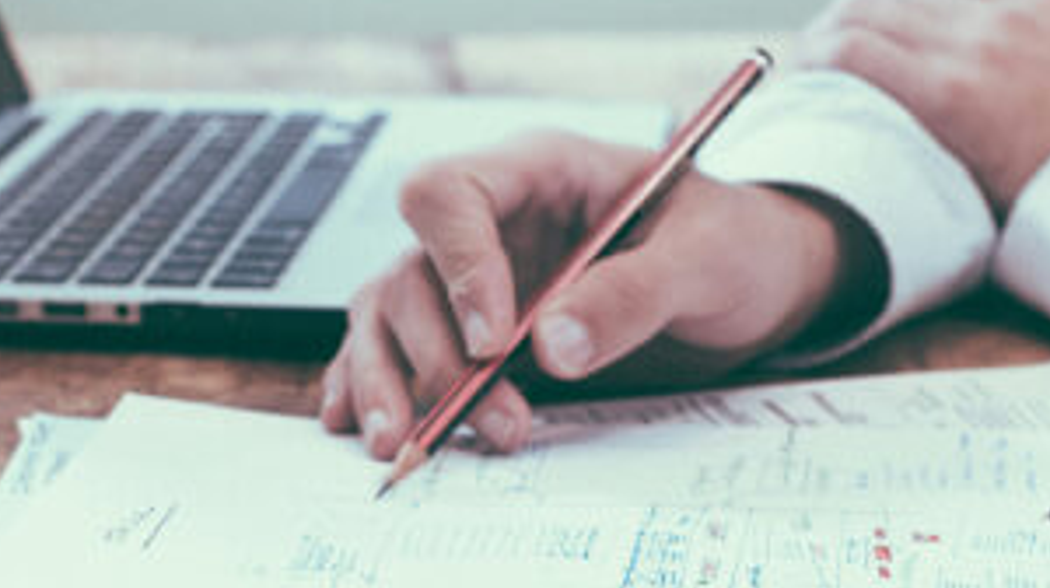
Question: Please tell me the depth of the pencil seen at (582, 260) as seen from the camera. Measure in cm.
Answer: 57.3

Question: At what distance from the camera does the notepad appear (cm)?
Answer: 50.6

